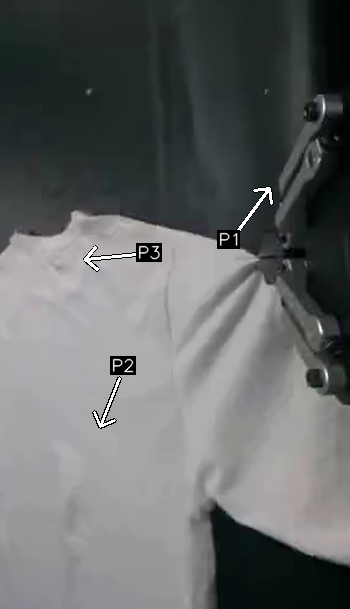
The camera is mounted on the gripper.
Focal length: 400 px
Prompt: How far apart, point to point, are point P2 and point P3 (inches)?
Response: 6.6 in

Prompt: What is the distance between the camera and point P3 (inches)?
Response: 16.1 in

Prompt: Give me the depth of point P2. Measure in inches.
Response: 16.0 in

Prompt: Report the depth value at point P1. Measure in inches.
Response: 10.2 in

